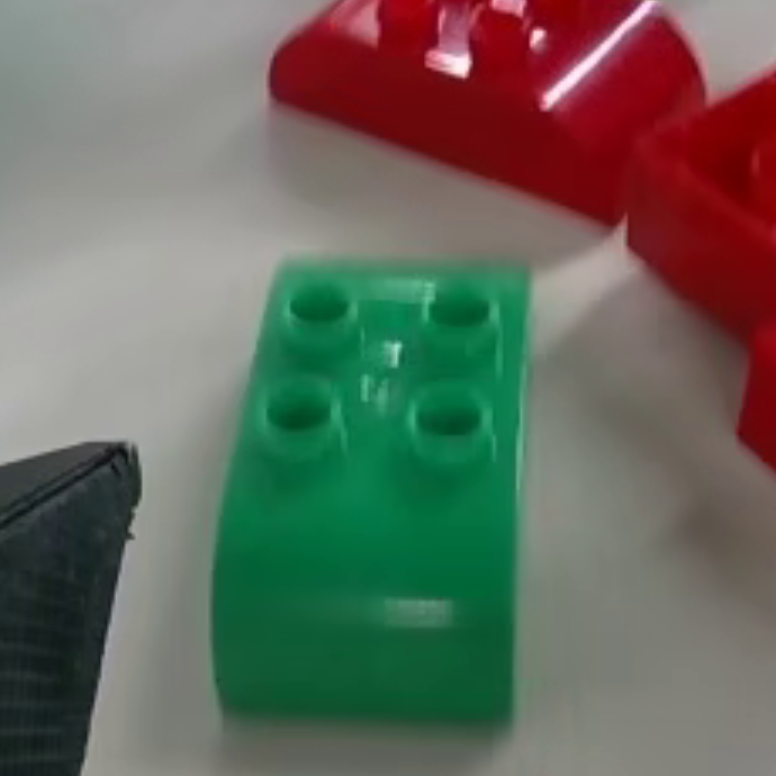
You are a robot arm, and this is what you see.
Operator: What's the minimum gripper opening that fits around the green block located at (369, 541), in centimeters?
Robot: 3.2cm.
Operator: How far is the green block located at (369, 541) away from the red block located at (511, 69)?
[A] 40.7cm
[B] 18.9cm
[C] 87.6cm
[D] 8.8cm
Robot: D
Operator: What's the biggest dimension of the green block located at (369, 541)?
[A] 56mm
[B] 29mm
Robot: A
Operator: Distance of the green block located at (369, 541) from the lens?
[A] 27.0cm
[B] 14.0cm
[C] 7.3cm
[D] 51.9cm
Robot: B
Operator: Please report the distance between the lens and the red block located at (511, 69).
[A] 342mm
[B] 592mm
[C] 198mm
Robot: C
